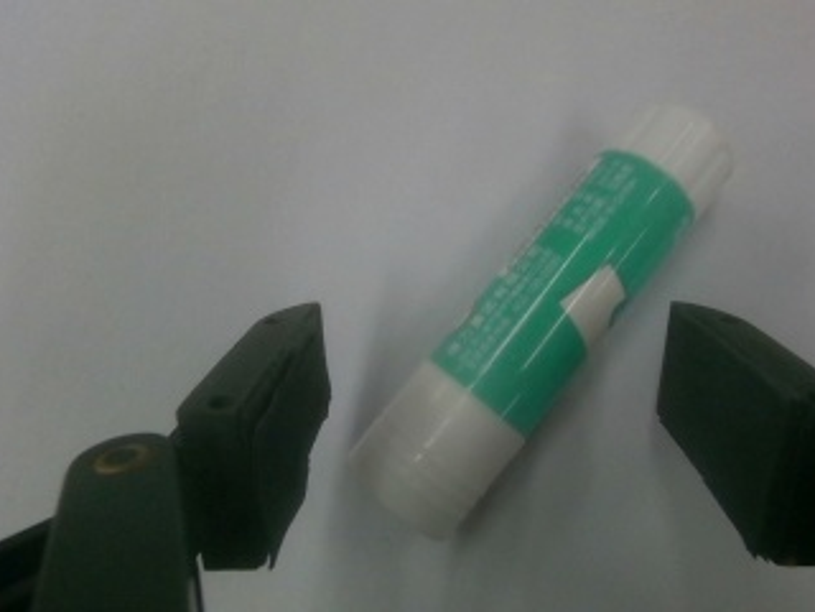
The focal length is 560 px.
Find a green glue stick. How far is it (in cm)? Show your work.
Position in the image: (439, 444)
Endpoints: (389, 506), (704, 117)
Apparent size = √((704 − 389)² + (506 − 117)²) = 501 px
True size ≈ 9.9 cm
Depth = focal length × true size ÷ apparent size = 560 × 9.9 ÷ 501 = 11.1 cm
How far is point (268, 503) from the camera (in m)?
0.07
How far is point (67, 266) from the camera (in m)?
0.14
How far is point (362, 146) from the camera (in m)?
0.14
